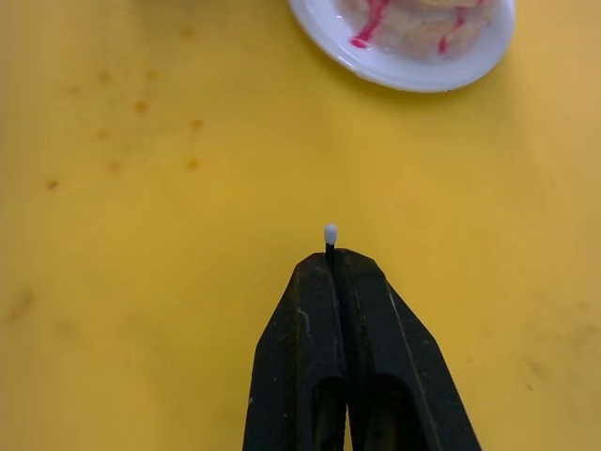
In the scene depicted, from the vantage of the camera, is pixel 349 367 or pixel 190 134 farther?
pixel 190 134

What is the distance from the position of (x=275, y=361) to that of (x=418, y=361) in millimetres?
25

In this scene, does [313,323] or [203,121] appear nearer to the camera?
[313,323]

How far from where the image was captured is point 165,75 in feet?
0.485

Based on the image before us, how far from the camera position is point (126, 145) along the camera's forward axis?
0.452 feet

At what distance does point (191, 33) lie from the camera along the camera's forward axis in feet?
0.509

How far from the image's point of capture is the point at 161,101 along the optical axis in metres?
0.145

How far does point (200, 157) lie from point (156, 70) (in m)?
0.042

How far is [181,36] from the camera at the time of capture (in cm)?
15.4

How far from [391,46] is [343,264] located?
122 millimetres

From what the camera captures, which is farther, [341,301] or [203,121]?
[203,121]

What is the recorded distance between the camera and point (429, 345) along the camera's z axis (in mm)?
66

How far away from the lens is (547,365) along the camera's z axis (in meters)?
0.145

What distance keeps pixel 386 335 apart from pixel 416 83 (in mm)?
137

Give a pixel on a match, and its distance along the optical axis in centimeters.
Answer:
(330,236), 10.8 centimeters

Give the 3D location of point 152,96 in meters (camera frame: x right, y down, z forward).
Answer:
(-0.059, -0.050, 0.145)

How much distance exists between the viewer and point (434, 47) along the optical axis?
6.35 inches

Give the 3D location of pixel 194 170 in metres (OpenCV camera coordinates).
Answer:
(-0.040, -0.020, 0.140)
